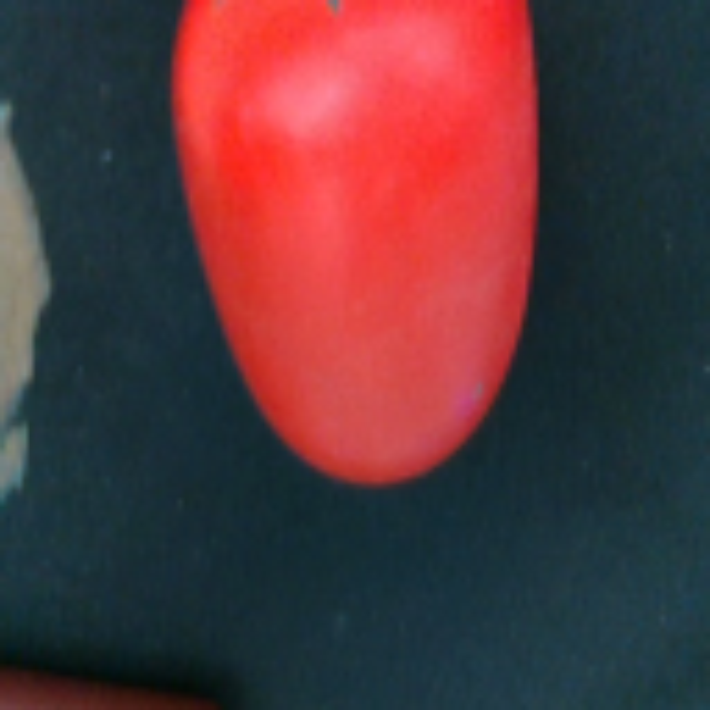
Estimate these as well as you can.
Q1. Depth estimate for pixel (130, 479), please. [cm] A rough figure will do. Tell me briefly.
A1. Pixel (130, 479) has a depth from the camera of 15 centimetres.

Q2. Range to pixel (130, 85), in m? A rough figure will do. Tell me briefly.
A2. The estimated depth of pixel (130, 85) from the camera is 0.12 metres.

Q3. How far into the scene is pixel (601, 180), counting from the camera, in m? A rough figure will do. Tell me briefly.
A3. The range from the camera to pixel (601, 180) is 0.12 metres.

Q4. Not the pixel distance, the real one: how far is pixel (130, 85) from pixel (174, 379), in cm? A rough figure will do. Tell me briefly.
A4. Pixel (130, 85) and pixel (174, 379) sit about 4 centimetres from each other.

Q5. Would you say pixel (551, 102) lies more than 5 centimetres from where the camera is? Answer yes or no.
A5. yes

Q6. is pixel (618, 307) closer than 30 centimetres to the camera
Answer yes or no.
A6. yes

